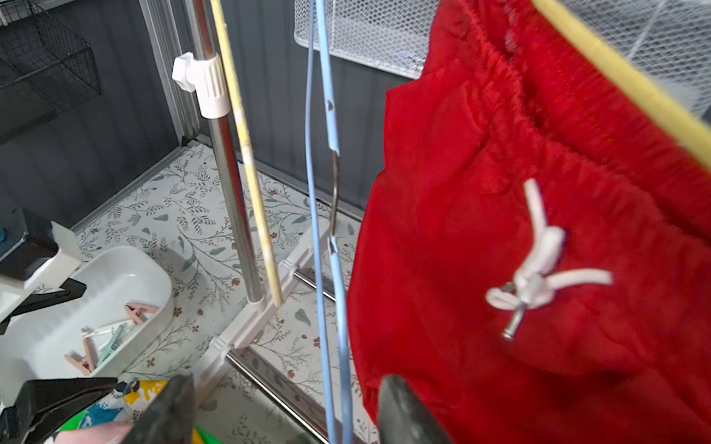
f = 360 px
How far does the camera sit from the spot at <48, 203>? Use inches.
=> About 24.7 in.
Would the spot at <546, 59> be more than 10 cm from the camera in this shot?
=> yes
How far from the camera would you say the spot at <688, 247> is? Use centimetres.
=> Its depth is about 12.6 cm.
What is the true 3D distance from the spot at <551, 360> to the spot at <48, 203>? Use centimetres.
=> My estimate is 83.0 cm.
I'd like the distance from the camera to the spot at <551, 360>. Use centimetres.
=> Maybe 17.1 cm.
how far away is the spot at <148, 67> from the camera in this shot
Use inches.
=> About 28.3 in from the camera.
